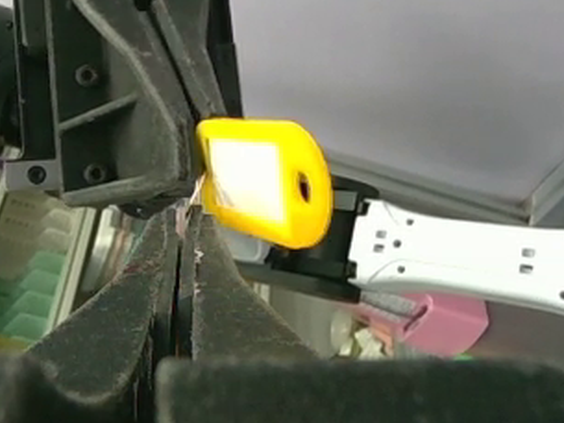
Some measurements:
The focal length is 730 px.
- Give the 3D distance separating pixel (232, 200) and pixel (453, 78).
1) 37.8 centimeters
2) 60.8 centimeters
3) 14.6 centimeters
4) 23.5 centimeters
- 2) 60.8 centimeters
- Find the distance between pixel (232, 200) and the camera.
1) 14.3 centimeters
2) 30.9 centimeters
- 1) 14.3 centimeters
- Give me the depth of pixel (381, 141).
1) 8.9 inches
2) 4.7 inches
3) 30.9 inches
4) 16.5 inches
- 3) 30.9 inches
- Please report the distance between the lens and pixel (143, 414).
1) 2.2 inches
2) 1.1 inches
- 1) 2.2 inches
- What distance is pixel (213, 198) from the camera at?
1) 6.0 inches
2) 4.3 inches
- 1) 6.0 inches
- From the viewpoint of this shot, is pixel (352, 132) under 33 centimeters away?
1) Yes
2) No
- 2) No
